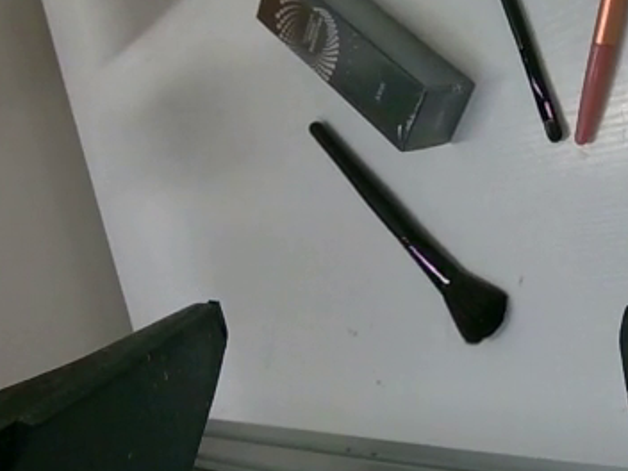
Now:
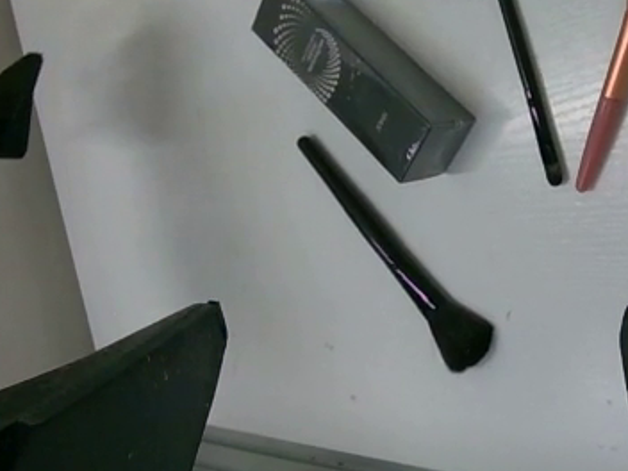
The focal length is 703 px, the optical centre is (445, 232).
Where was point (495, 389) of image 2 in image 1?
[513, 360]
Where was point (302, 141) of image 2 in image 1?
[313, 127]
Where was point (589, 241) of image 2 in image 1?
[593, 196]
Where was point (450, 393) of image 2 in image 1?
[470, 367]
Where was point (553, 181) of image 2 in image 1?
[553, 137]
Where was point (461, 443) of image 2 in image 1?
[484, 419]
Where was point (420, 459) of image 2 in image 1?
[447, 440]
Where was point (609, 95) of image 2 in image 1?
[600, 41]
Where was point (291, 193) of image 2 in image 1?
[308, 181]
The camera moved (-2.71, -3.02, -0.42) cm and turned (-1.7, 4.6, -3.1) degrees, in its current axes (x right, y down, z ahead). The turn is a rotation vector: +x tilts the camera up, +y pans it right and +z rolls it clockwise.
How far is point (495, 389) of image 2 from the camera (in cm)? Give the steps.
In image 1: (513, 360)
Lens distortion: small
Corrected for the turn = (513, 360) rotated by (1.7, -4.6, 3.1) degrees = (450, 340)
Parallax in y = 340 - 389 = -49 px
Pixels from centre = 340 - 232 = 108 px
Depth = (focal length * move down - pixels from centre * move ahead) / parallax = (703 * (-3.02) - 108 * (-0.42)) / (-49) = (-2123.06 - (-45.36)) / (-49) = -2077.7 / (-49) = 42.4 cm
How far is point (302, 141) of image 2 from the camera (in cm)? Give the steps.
In image 1: (313, 127)
Lens distortion: small
Corrected for the turn = (313, 127) rotated by (1.7, -4.6, 3.1) degrees = (259, 95)
Parallax in y = 95 - 141 = -46 px
Pixels from centre = 95 - 232 = -137 px
Depth = (focal length * move down - pixels from centre * move ahead) / parallax = (703 * (-3.02) - (-137) * (-0.42)) / (-46) = (-2123.06 - 57.54) / (-46) = -2180.6 / (-46) = 47.4 cm
